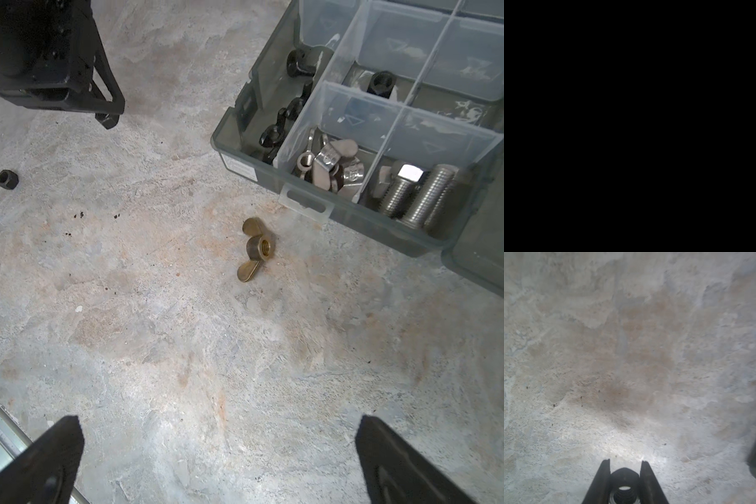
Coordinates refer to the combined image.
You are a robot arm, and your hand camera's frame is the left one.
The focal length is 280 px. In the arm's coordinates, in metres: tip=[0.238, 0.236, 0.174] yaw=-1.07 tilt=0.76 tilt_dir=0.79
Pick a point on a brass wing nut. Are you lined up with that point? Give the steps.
Brass wing nut: pixel (255, 249)
Spot straight below the gripper: (264, 378)
Offset right in the picture ~ -0.002 m
Offset up in the picture ~ 0.103 m
Picture right, in the arm's axes = (cos(yaw), sin(yaw)) = (cos(-1.07), sin(-1.07)) = (0.480, -0.877)
Picture up, in the arm's axes = (-sin(yaw), cos(yaw)) = (0.877, 0.480)
Move = offset right * picture right + offset up * picture up = -0.002 * (0.480, -0.877) + 0.103 * (0.877, 0.480) = (0.089, 0.051) m
Goal = tip + move = (0.238, 0.236) + (0.089, 0.051) = (0.327, 0.287) m
Length of the move = sqrt(0.089**2 + 0.051**2) = 0.103 m
Lined up (within 0.02 m)? 0.103 >= 0.02, so no
